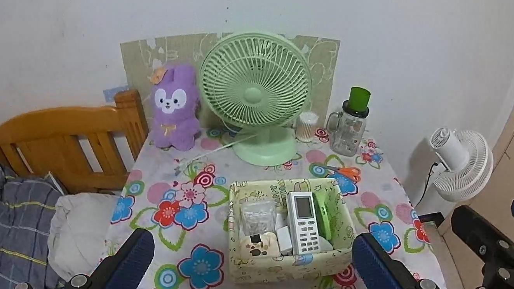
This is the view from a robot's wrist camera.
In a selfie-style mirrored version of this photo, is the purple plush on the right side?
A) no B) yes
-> B
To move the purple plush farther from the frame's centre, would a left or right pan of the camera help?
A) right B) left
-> A
